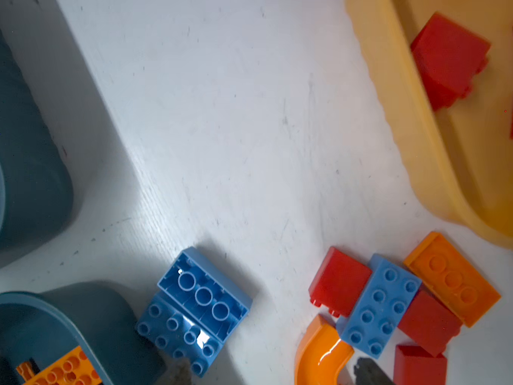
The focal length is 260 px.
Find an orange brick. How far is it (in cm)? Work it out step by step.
Location: (449, 275)
Edges: (418, 245), (485, 312)
Span in pixels = √((485 - 418)² + (312 - 245)²) = 95 px
Physical span ≈ 6.8 cm
Depth = focal length · physical span / span in pixels = 260 · 6.8 / 95 = 18.6 cm
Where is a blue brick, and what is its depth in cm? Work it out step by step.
Location: (365, 330)
Edges: (354, 347), (399, 266)
Span in pixels = √((399 - 354)² + (347 - 266)²) = 93 px
Physical span ≈ 6.2 cm
Depth = focal length · physical span / span in pixels = 260 · 6.2 / 93 = 17.3 cm
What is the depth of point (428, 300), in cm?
18.5
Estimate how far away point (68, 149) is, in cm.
20.6
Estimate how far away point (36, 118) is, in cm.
19.2
